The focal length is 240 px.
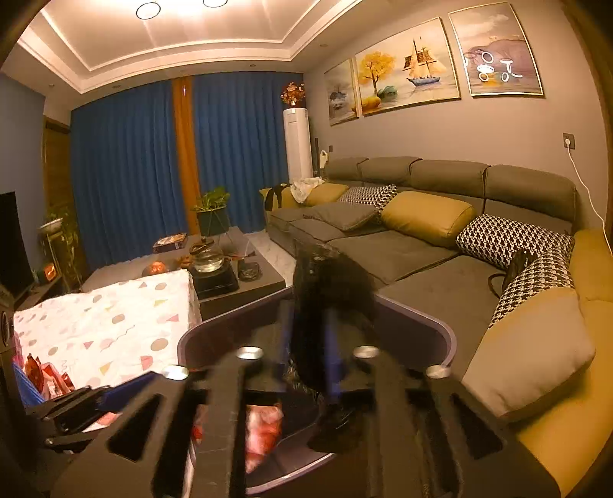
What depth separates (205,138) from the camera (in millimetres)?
2699

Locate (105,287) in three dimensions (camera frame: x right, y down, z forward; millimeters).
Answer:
(-539, 100, 466)

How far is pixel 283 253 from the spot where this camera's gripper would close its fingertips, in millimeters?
2298

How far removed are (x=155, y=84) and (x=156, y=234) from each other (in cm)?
213.8

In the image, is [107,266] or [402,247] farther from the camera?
[107,266]

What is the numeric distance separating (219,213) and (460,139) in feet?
5.625

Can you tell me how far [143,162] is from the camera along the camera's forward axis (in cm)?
240.2

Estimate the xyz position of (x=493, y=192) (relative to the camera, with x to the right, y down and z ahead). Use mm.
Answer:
(1123, -350, 1049)

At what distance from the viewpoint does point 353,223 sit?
1598 mm

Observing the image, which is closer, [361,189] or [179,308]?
[179,308]

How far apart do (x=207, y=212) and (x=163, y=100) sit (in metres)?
2.490

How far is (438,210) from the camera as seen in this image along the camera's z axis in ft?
4.076

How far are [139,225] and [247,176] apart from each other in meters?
1.646

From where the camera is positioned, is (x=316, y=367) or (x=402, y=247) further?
(x=402, y=247)

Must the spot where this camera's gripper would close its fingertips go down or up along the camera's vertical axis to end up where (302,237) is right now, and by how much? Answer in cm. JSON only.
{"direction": "up", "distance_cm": 14.0}

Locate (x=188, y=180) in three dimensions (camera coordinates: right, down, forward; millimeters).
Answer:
(-1532, -925, 2743)

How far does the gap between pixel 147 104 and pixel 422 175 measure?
3.348 metres

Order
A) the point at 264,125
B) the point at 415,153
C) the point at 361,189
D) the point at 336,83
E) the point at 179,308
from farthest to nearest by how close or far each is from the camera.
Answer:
1. the point at 264,125
2. the point at 336,83
3. the point at 361,189
4. the point at 415,153
5. the point at 179,308

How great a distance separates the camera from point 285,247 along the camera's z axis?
232.0 centimetres

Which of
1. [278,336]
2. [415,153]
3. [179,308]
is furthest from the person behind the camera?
[415,153]

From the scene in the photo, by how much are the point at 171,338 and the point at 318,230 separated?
1.465 metres

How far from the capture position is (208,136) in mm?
2710

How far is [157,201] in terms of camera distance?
103.30 inches

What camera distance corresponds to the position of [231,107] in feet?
8.920

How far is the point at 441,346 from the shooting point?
0.169 m

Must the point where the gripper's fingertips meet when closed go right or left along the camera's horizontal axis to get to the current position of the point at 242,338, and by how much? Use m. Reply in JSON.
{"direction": "left", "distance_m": 0.085}

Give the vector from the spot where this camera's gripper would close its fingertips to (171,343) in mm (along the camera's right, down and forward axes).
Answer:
(-202, 103, 165)
